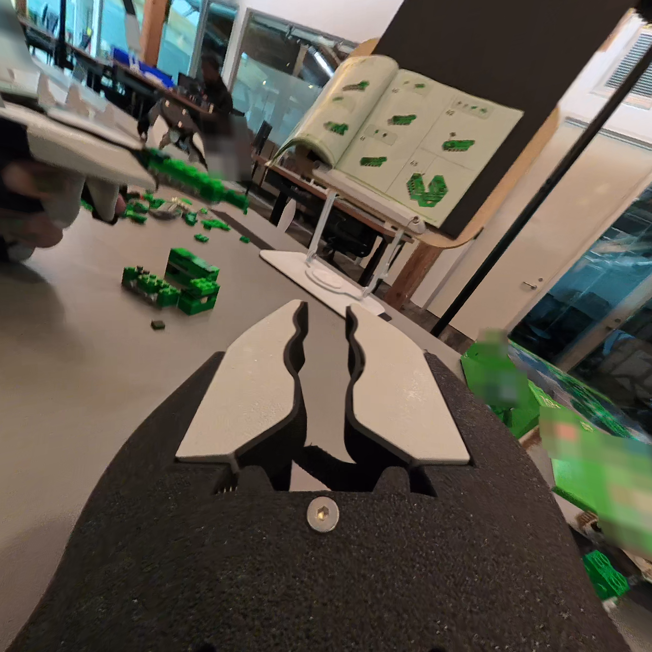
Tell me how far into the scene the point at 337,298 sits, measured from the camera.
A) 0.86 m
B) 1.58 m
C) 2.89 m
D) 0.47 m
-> D)
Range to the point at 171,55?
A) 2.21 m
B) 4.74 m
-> B)
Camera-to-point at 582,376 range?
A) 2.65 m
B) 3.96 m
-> A)
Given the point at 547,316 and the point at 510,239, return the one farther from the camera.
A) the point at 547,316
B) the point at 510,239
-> A)
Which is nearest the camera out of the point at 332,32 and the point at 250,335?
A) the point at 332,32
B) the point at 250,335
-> B)
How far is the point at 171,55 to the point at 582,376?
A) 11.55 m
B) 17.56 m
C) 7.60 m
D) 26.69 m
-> C)
